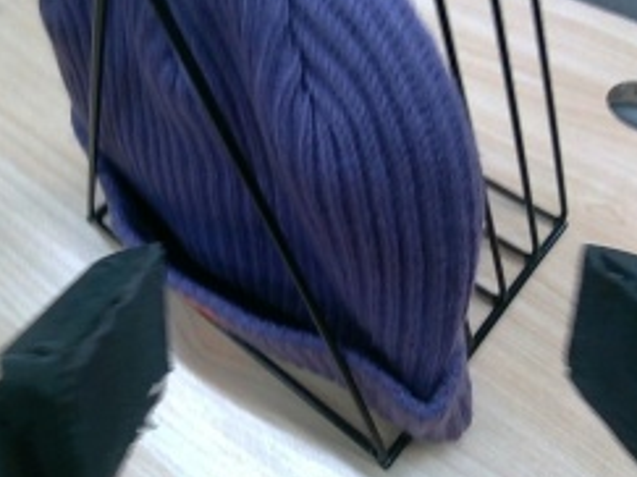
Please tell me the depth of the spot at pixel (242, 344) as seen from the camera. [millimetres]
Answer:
Its depth is about 254mm.
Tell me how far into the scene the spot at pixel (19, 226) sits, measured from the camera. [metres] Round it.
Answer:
Looks like 0.29m.
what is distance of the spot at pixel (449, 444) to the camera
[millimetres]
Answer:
232mm from the camera.
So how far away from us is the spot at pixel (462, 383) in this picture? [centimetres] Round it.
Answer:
19cm.
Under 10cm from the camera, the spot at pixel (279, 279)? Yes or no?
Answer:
No
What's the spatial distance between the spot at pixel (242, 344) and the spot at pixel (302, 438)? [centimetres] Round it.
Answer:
Straight line: 5cm.
